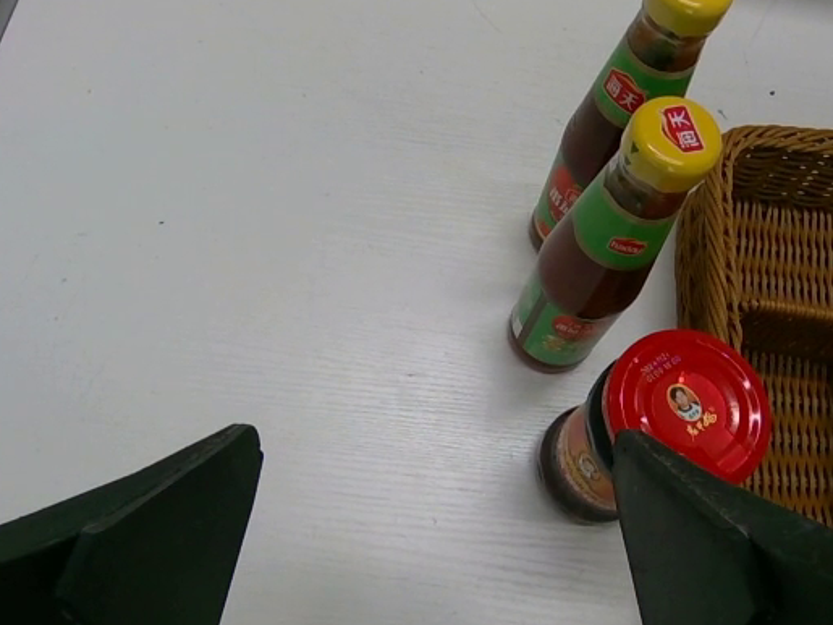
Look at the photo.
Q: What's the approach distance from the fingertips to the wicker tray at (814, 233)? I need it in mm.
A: about 263 millimeters
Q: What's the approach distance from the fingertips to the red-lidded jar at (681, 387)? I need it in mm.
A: about 69 millimeters
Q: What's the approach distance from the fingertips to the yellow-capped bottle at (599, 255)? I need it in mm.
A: about 125 millimeters
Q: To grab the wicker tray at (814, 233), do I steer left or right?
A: right
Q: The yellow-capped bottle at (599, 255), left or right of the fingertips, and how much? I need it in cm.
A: 6.5 centimeters right
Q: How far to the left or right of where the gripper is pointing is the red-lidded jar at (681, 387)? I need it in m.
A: 0.092 meters right
